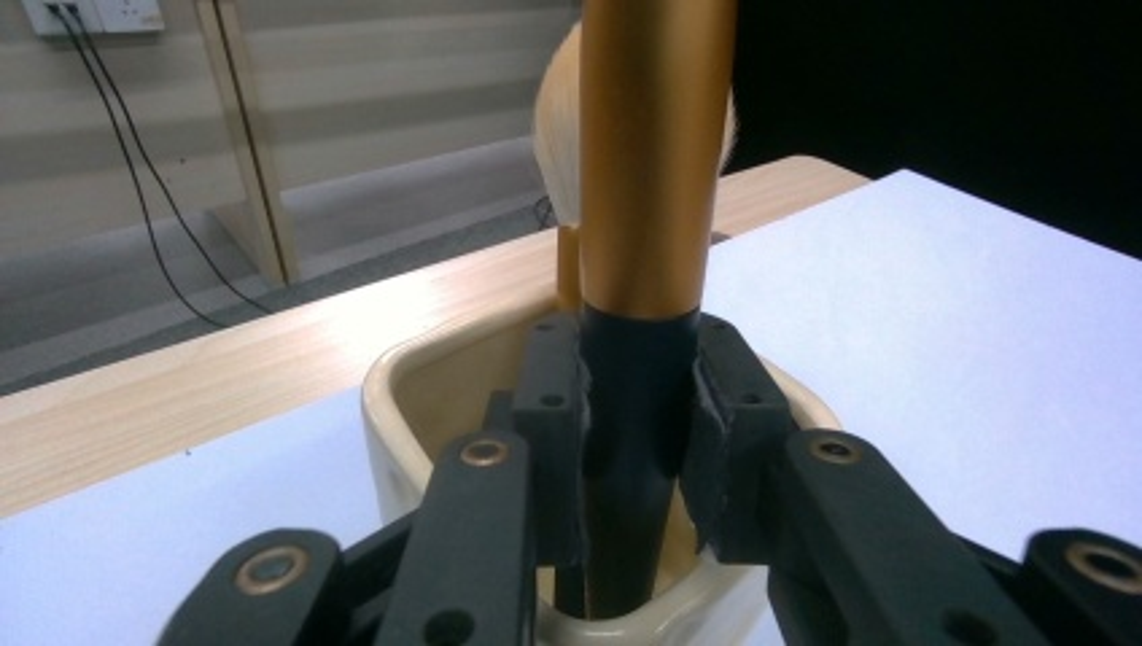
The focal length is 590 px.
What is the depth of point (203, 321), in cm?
127.2
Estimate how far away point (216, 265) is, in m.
1.384
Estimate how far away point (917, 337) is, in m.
0.337
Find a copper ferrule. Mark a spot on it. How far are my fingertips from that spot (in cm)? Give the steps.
Where the fingertips would meet: pixel (621, 361), depth ≈ 11.4 cm
Copper ferrule: pixel (655, 41), depth ≈ 6.8 cm
Forward = object depth − fingertip depth = 6.8 − 11.4 = -4.6 cm
Right of the fingertips ≈ 0.0 cm
Down from the fingertips ≈ -4.1 cm
Distance = √(forward² + right² + down²) = √((-4.6)² + 0.0² + (-4.1)²) = 6.2 cm
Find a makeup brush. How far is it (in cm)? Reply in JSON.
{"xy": [556, 100], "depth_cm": 12.8}
